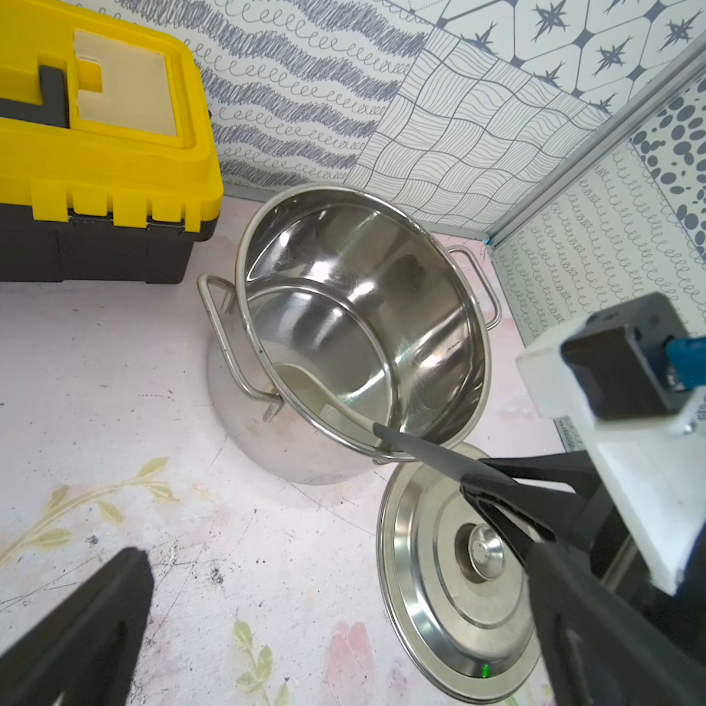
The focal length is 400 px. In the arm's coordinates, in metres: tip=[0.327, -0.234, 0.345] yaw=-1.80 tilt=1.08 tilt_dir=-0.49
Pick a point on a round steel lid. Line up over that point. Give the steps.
Round steel lid: at (453, 579)
Where the gripper would land: (178, 596)
Gap right in the picture ≈ 0.297 m
Gap up in the picture ≈ 0.015 m
Picture right, in the arm's axes = (cos(yaw), sin(yaw)) = (cos(-1.80), sin(-1.80)) = (-0.227, -0.974)
Picture up, in the arm's axes = (-sin(yaw), cos(yaw)) = (0.974, -0.227)
Move = gap right · picture right + gap up · picture up = 0.297 · (-0.227, -0.974) + 0.015 · (0.974, -0.227) = (-0.053, -0.293) m
Goal = tip + move = (0.327, -0.234) + (-0.053, -0.293) = (0.274, -0.527) m
Length of the move = √((-0.053)² + (-0.293)²) = 0.298 m
Lined up already (within 0.02 m)? 0.298 ≥ 0.02, so no
